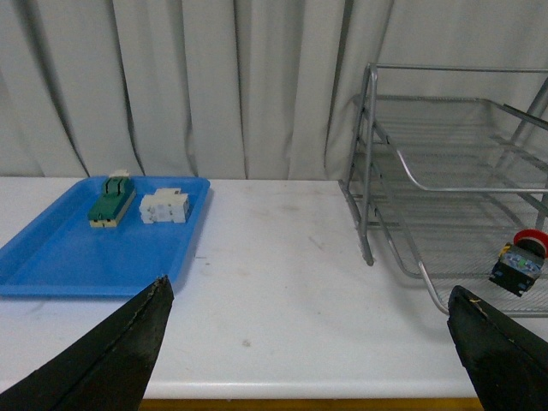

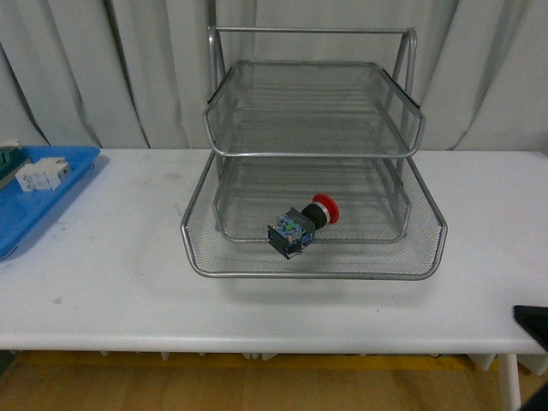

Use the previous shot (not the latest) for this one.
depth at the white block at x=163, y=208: 0.585m
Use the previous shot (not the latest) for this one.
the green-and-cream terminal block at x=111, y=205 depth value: 0.593m
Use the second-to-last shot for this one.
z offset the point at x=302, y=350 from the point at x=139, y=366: 0.303m
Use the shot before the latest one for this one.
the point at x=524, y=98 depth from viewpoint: 0.629m
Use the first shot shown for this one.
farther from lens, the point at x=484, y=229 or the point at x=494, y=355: The point at x=484, y=229
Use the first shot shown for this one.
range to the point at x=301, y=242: 0.563m
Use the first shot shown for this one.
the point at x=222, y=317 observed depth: 0.425m
